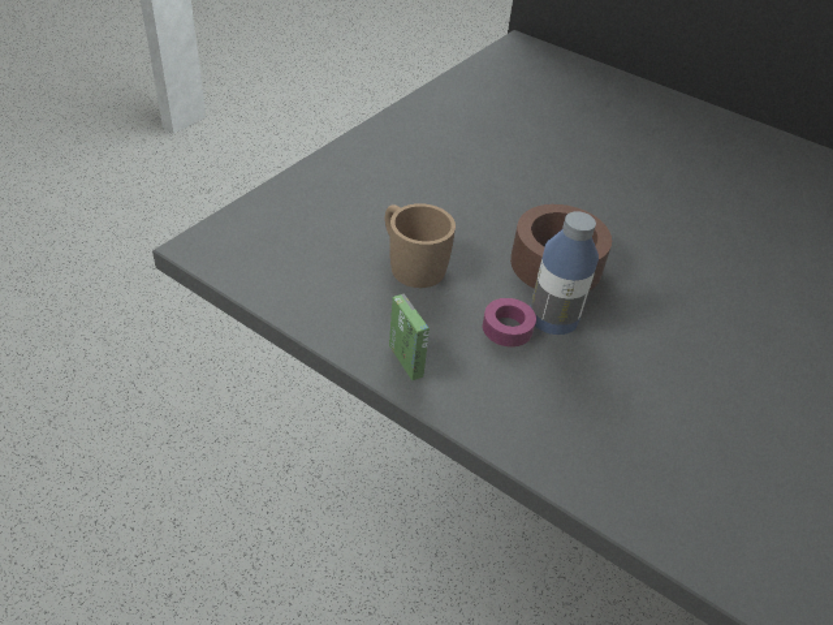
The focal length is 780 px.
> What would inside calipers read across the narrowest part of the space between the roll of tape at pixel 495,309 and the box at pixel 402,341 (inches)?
3.5
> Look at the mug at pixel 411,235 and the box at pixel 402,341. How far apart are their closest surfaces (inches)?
3.2
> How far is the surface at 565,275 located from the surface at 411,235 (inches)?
7.9
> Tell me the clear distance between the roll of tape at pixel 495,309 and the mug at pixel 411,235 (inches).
2.7
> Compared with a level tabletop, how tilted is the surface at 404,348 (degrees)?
90
